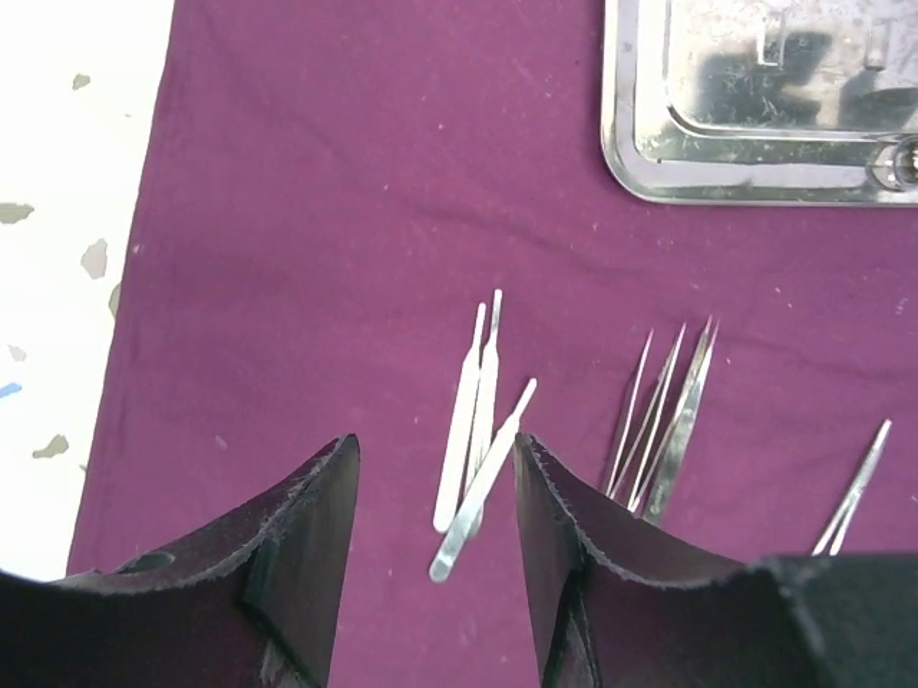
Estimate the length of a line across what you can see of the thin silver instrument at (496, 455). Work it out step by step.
Actual size ~ 12.6 cm
Opposite edges: (434, 581), (534, 380)
Size in pixels = sqrt((534 - 434)**2 + (581 - 380)**2) = 225 px
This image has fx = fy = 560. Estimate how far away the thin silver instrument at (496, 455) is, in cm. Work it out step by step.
Depth = focal length * actual size / size in pixels = 560 * 12.6 / 225 = 31.4 cm
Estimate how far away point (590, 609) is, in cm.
6.8
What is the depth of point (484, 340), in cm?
29.0
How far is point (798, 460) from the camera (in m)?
0.329
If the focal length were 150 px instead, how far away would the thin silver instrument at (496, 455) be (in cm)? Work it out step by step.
Depth = focal length * actual size / size in pixels = 150 * 12.6 / 225 = 8.4 cm
